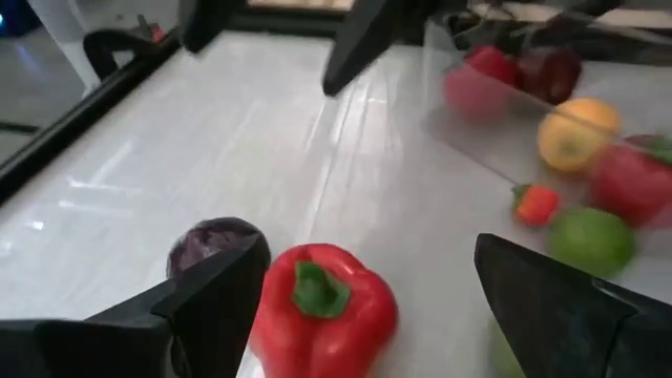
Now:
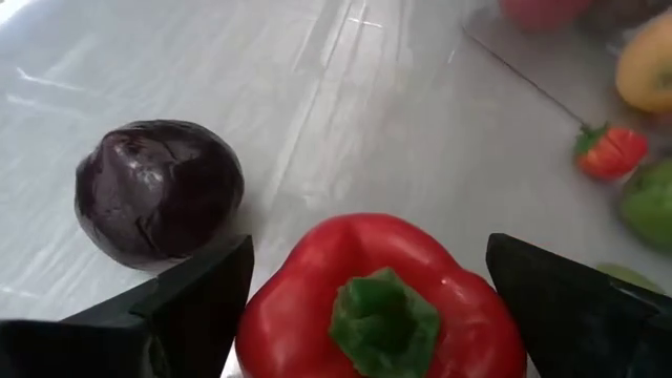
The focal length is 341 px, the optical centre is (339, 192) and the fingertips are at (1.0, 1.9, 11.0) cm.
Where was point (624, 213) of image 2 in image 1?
[550, 250]
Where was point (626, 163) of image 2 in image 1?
[542, 214]
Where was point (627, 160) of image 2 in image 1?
[542, 212]
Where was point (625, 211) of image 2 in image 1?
[550, 249]
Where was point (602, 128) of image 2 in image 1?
[525, 189]
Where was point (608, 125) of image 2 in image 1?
[528, 187]
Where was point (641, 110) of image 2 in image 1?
[562, 171]
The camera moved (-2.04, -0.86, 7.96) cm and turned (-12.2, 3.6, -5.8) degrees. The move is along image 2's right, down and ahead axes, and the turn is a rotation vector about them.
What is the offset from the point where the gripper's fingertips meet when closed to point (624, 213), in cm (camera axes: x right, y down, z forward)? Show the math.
In image 1: (550, 250)
Lens distortion: small
Without the rotation = (550, 250) rotated by (12.2, -3.6, 5.8) degrees = (515, 195)
Disparity in x = 515 - 624 = -109 px
Pixels from centre = 515 - 339 = 176 px
Depth = (focal length * move right - pixels from centre * move ahead) / disparity = (341 * (-2.04) - 176 * 7.96) / (-109) = (-695.64 - 1400.96) / (-109) = -2096.6 / (-109) = 19.2 cm
Right of the camera: about 16.2 cm
Down from the camera: about 1.2 cm
From the fingertips = (right, down, depth) - fingertips = (16.2, 1.2, 19.2) - (1.0, 1.9, 11.0) = (15.2, -0.7, 8.2) cm
Between the fingers? no
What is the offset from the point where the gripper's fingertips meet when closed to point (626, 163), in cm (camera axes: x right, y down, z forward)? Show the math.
In image 1: (542, 214)
Lens distortion: small
Without the rotation = (542, 214) rotated by (12.2, -3.6, 5.8) degrees = (515, 160)
Disparity in x = 515 - 626 = -111 px
Pixels from centre = 515 - 339 = 176 px
Depth = (focal length * move right - pixels from centre * move ahead) / disparity = (341 * (-2.04) - 176 * 7.96) / (-111) = (-695.64 - 1400.96) / (-111) = -2096.6 / (-111) = 18.9 cm
Right of the camera: about 16.1 cm
Down from the camera: about -1.6 cm
From the fingertips = (right, down, depth) - fingertips = (16.1, -1.6, 18.9) - (1.0, 1.9, 11.0) = (15.1, -3.5, 7.9) cm
Between the fingers? no
